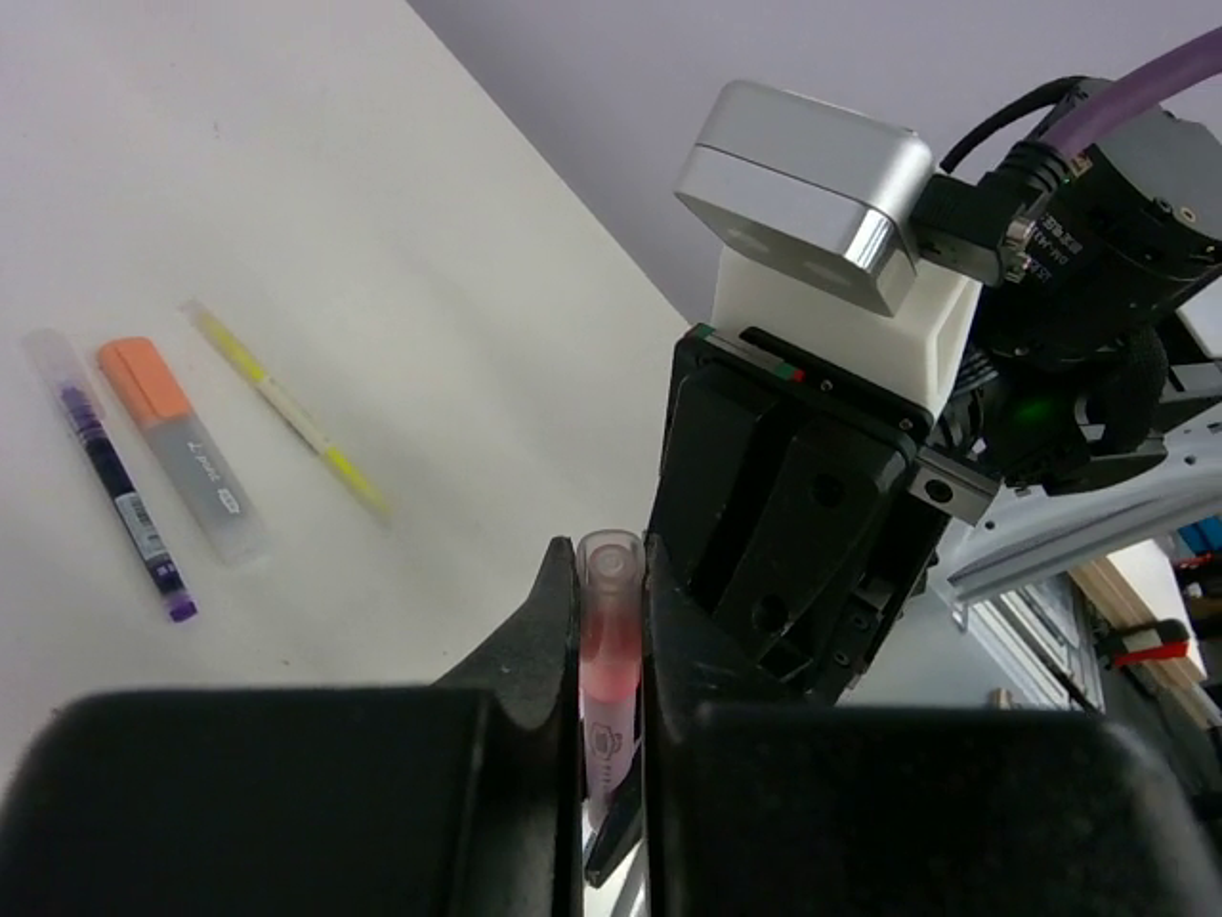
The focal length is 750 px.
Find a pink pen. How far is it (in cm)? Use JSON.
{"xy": [608, 554], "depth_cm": 13.5}
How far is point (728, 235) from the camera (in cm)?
15.5
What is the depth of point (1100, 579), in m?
0.987
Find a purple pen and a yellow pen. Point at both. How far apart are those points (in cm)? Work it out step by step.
Purple pen: pixel (48, 348), depth ≈ 32.6 cm
Yellow pen: pixel (210, 325), depth ≈ 38.3 cm
Offset across the image ≈ 4.6 cm
Depth offset = 38.3 - 32.6 = 5.7 cm
Total distance = sqrt(offset across the image^2 + depth offset^2) = sqrt(4.6^2 + 5.7^2) = 7.3 cm
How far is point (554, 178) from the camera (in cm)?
68.0
